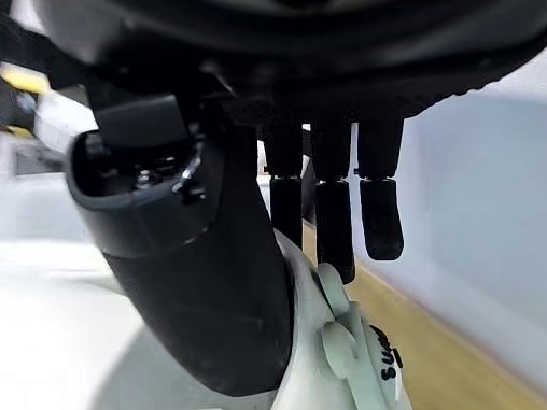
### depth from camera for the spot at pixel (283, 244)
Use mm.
about 96 mm

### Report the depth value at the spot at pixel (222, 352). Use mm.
about 77 mm

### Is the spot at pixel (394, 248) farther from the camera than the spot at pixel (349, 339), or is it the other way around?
the spot at pixel (394, 248)

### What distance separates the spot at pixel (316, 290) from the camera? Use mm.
about 91 mm

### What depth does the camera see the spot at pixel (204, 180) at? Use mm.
about 56 mm

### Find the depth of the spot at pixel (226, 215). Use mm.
about 62 mm

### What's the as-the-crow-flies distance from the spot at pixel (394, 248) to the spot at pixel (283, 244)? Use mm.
about 61 mm

